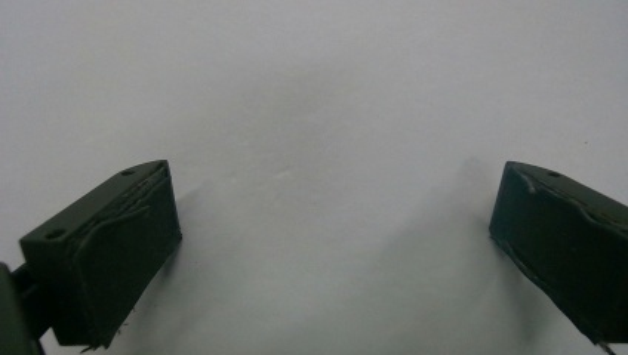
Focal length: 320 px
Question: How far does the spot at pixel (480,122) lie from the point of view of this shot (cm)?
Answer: 11.2 centimeters.

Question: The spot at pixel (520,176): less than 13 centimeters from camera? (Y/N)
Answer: Y.

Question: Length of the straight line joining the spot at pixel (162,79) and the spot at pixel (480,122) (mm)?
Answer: 116 millimeters.

